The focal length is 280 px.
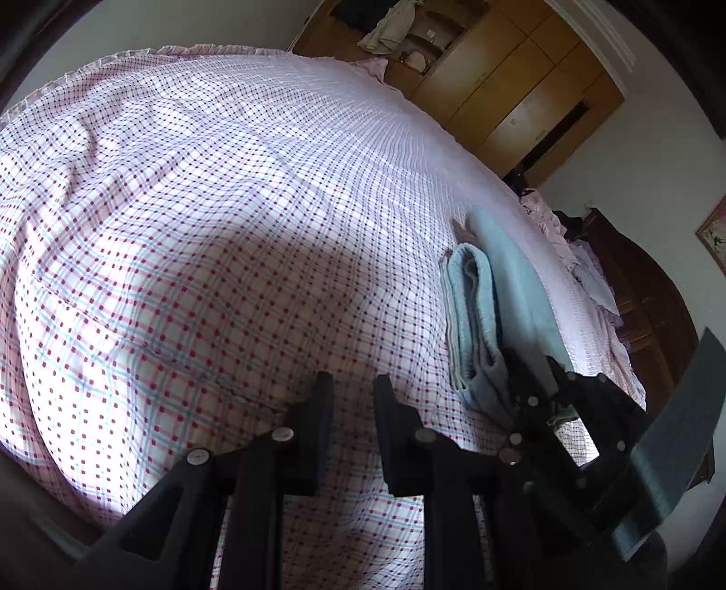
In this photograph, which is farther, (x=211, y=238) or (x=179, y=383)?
(x=211, y=238)

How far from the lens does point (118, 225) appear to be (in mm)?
98

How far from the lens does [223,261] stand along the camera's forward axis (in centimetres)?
11.6

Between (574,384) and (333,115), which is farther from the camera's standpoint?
(333,115)

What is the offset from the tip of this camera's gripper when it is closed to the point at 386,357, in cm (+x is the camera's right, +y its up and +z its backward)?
(1.9, 1.1, -1.1)

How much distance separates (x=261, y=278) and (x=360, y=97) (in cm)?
59.6

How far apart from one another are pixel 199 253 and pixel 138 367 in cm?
5.8

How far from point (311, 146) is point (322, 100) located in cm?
19.5

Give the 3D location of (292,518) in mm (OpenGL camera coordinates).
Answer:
(-24, -85, -89)

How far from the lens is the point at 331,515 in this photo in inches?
3.76

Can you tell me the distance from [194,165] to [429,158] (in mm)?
436

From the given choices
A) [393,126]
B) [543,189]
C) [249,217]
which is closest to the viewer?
[249,217]

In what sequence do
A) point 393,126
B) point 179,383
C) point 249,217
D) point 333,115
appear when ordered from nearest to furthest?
point 179,383 < point 249,217 < point 333,115 < point 393,126

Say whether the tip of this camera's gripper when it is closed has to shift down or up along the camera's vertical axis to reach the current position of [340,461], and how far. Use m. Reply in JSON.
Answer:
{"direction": "down", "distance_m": 0.029}

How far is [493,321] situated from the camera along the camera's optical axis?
171 millimetres

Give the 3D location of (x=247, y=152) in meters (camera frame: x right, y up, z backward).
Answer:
(-0.077, 0.118, -0.174)

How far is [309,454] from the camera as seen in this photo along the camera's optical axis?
0.071 metres

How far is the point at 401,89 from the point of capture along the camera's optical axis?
2012mm

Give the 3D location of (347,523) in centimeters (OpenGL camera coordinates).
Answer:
(-0.1, -9.3, -9.6)

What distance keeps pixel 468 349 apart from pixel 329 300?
3.88 inches

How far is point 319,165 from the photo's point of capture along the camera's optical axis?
0.693 ft

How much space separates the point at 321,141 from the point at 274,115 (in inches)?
2.41

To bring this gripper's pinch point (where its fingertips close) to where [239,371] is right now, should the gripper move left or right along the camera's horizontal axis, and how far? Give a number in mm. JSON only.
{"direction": "left", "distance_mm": 44}

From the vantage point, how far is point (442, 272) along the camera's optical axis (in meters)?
0.217

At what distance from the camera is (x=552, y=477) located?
8.7 centimetres

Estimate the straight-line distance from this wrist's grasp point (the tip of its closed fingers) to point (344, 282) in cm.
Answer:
5.5

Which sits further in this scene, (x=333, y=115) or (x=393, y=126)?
(x=393, y=126)
